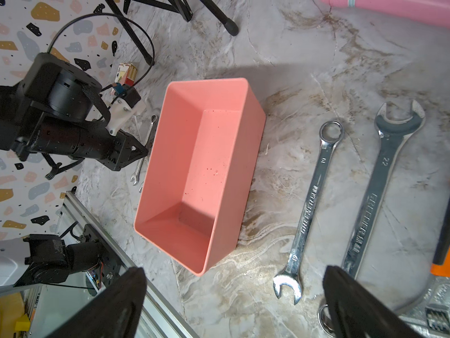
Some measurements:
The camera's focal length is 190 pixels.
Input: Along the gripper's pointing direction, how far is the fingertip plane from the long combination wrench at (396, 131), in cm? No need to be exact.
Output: 14 cm forward.
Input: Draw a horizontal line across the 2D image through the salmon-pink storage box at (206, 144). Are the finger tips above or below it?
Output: The finger tips appear below the salmon-pink storage box at (206, 144) in the 2D image.
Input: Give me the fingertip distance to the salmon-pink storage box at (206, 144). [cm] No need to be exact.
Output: About 28 cm straight-line.
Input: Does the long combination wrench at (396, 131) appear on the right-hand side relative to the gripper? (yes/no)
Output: yes
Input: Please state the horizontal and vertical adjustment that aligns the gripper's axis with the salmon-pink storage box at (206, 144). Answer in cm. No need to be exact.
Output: Move the gripper 6 cm left and 3 cm down.
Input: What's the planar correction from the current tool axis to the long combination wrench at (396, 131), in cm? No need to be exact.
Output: To line the gripper up with the long combination wrench at (396, 131) in its own frame, it should move 18 cm right and 3 cm up.
